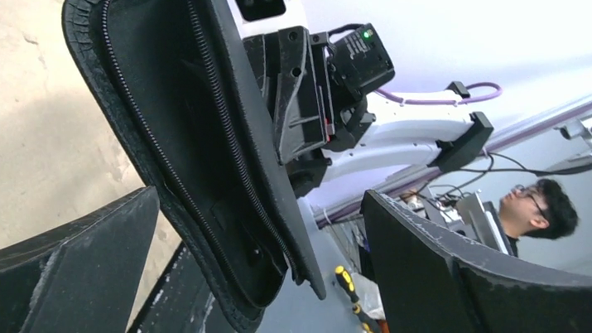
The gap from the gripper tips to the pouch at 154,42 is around 8.3 cm.
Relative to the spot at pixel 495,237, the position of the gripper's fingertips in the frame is higher.
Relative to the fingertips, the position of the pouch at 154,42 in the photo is higher.
